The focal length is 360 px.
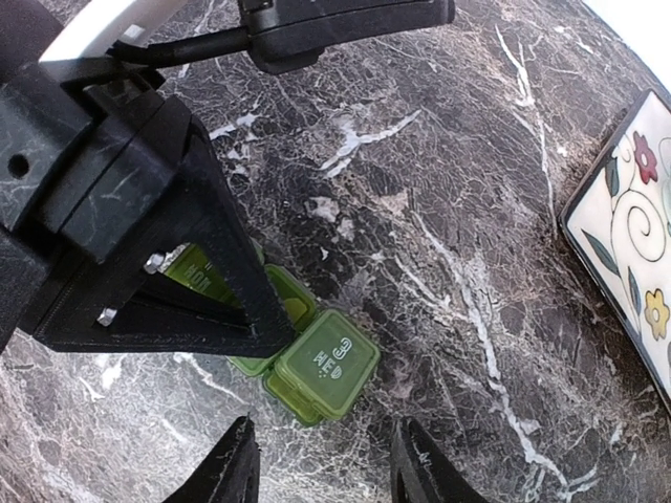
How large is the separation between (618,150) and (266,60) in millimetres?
231

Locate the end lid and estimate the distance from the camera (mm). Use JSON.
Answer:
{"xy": [328, 363], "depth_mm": 118}

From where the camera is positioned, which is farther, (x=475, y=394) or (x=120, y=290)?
(x=475, y=394)

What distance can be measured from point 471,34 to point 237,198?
202mm

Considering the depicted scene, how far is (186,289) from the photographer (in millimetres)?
117

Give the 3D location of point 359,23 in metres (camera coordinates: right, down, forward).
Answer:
(0.007, -0.050, 0.067)

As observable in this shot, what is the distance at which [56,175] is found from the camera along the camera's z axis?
40 mm

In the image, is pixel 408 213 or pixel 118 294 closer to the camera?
pixel 118 294

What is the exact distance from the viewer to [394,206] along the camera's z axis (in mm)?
176

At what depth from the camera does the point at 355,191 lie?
176mm

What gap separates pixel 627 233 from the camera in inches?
6.72

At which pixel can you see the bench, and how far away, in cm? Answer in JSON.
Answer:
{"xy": [471, 158], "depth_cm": 18.5}

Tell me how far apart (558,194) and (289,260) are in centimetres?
16.2

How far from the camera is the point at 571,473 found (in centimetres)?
14.4

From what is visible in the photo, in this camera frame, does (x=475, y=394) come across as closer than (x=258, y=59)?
No

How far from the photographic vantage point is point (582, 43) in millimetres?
224

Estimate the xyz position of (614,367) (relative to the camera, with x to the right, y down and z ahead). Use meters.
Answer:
(0.174, 0.069, 0.160)

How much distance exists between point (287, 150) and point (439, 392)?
0.465 feet

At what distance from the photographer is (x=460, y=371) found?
15.8 centimetres
